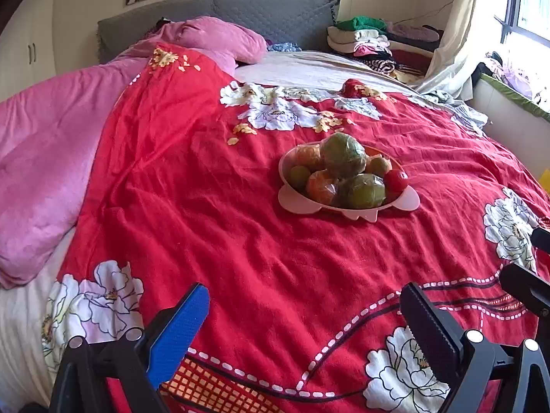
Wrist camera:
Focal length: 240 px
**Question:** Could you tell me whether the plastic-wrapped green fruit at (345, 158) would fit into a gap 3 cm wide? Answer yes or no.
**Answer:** No

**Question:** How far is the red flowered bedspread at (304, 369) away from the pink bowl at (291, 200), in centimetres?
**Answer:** 15.5 cm

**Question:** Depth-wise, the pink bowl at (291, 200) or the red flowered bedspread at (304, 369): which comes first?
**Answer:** The red flowered bedspread

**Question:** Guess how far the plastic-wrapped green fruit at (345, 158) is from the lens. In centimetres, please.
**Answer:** 22.7 cm

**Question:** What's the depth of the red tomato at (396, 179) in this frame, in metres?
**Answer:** 0.246 m

